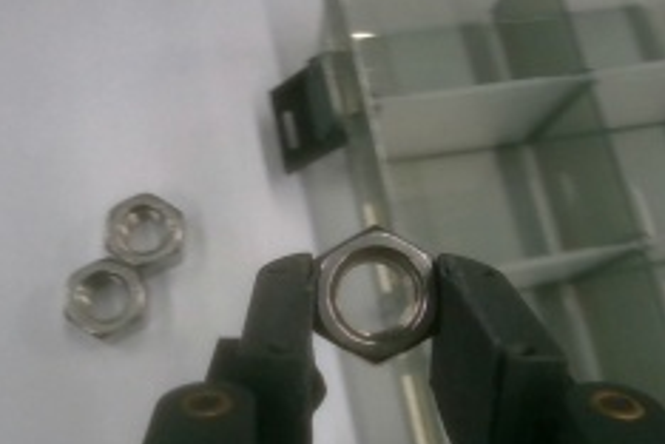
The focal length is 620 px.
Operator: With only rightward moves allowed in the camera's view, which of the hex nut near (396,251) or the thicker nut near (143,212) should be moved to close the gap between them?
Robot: the thicker nut
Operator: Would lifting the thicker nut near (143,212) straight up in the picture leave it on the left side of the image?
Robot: yes
